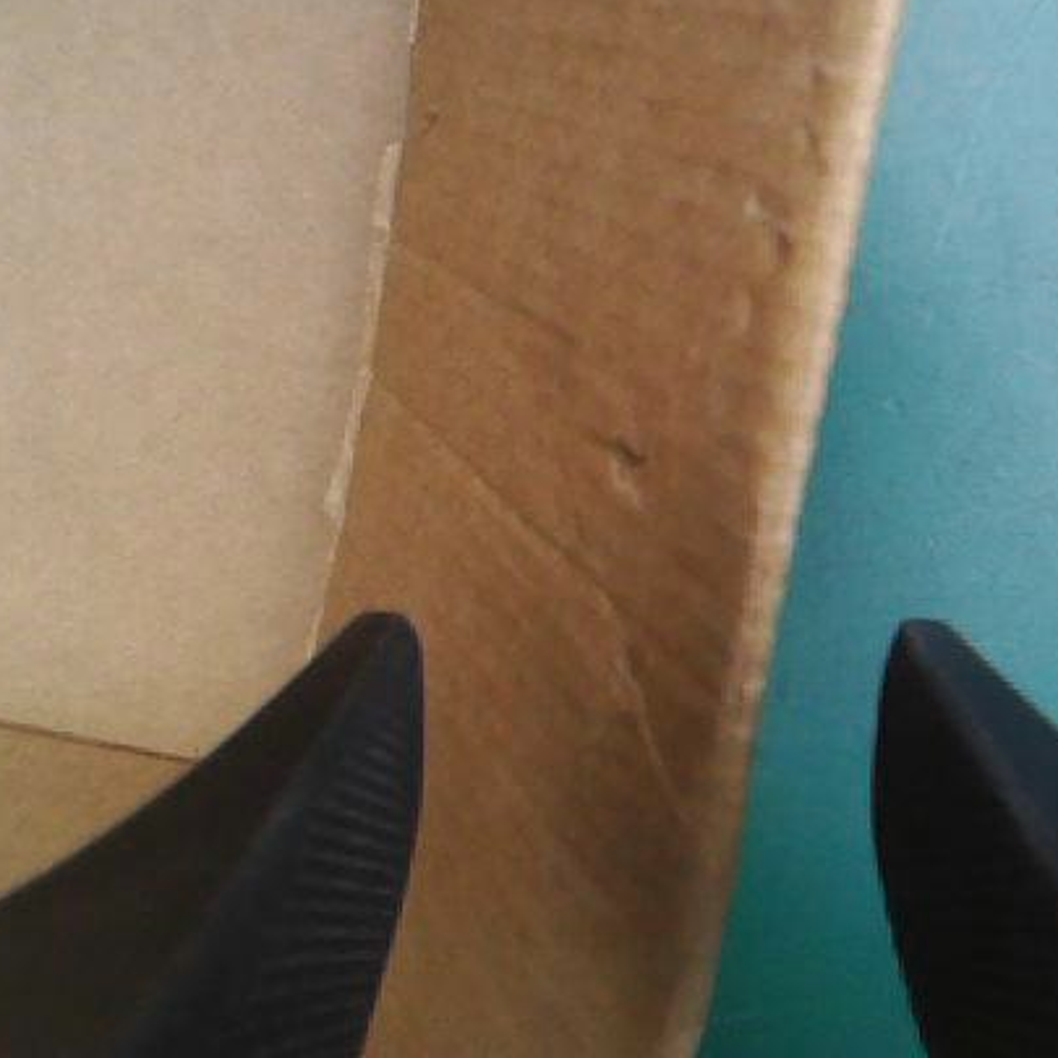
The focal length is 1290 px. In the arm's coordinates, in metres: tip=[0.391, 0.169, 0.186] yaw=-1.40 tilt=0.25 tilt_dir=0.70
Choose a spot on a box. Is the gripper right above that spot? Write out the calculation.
Box: at (280, 280)
Spot straight below the gripper: (648, 709)
Error right in the picture ~ -0.072 m
Error up in the picture ~ 0.033 m
Picture right, in the arm's axes = (cos(yaw), sin(yaw)) = (cos(-1.40), sin(-1.40)) = (0.170, -0.985)
Picture up, in the arm's axes = (-sin(yaw), cos(yaw)) = (0.985, 0.170)
Move = error right * picture right + error up * picture up = -0.072 * (0.170, -0.985) + 0.033 * (0.985, 0.170) = (0.020, 0.077) m
Goal = tip + move = (0.391, 0.169) + (0.020, 0.077) = (0.411, 0.246) m
Length of the move = sqrt(0.020**2 + 0.077**2) = 0.080 m
Lined up (within 0.02 m)? 0.080 >= 0.02, so no
